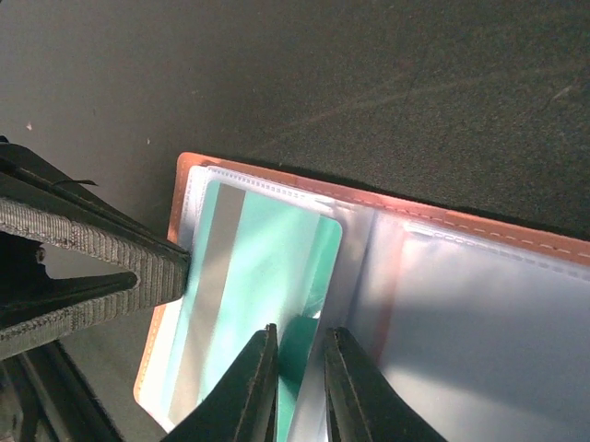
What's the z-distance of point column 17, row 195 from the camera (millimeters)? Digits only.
100
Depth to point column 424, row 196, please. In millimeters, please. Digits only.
86
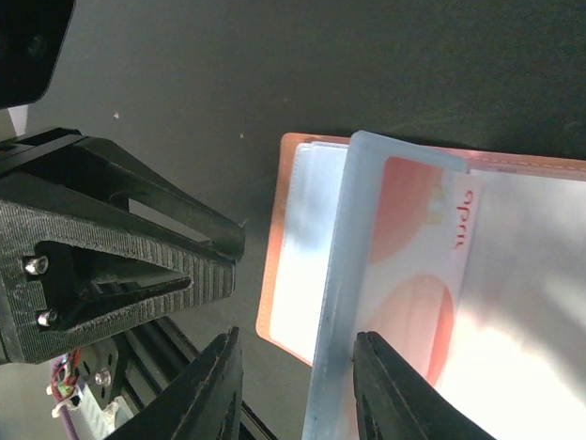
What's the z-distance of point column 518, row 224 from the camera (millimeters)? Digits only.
114
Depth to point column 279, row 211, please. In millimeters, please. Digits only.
182
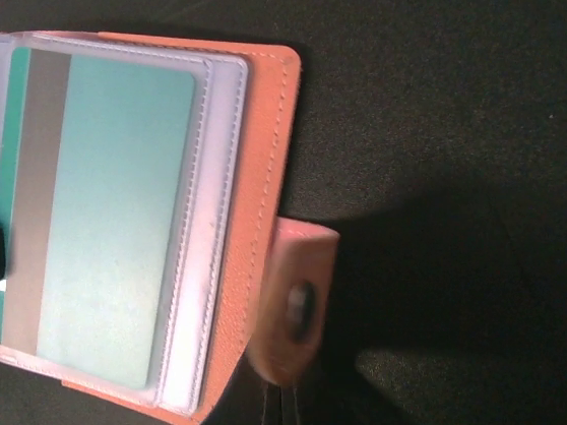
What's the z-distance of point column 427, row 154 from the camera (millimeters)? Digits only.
86
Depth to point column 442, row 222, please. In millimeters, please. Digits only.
84
